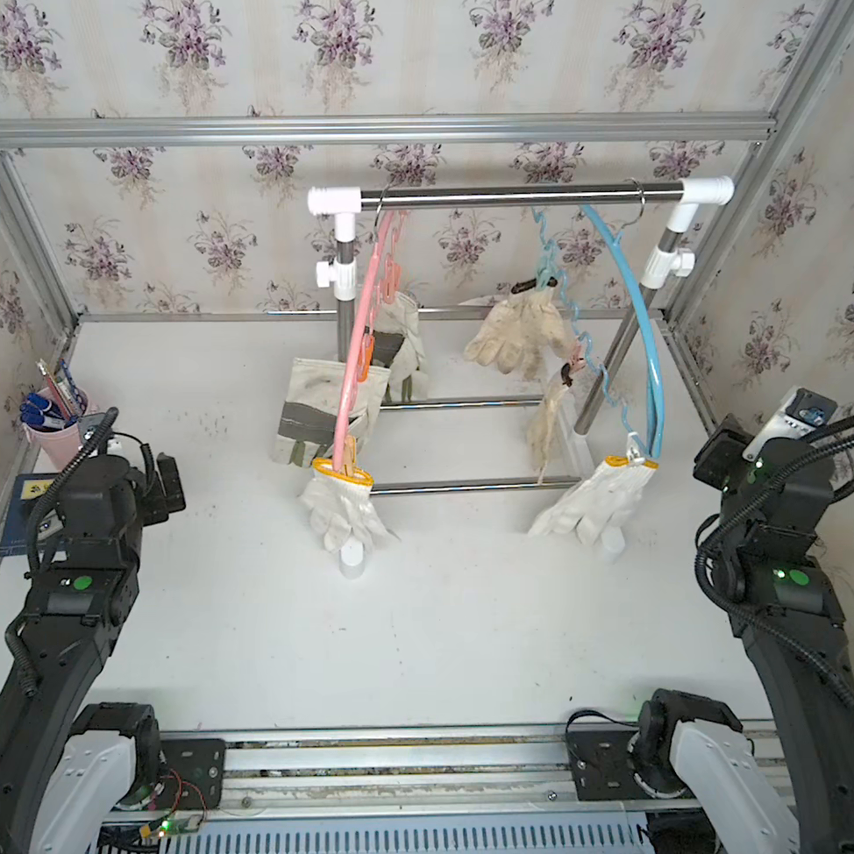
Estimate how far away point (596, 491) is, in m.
0.820
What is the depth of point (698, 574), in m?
0.597
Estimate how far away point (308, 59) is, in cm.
92.3
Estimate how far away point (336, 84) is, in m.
0.953
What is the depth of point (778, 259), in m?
1.013
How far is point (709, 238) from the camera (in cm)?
113.4
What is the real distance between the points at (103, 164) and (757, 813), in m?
1.134
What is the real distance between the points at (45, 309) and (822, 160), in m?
1.297
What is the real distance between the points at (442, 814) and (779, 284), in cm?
89.9
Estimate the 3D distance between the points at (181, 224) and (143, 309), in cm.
21.9
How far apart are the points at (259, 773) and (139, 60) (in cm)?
95.5
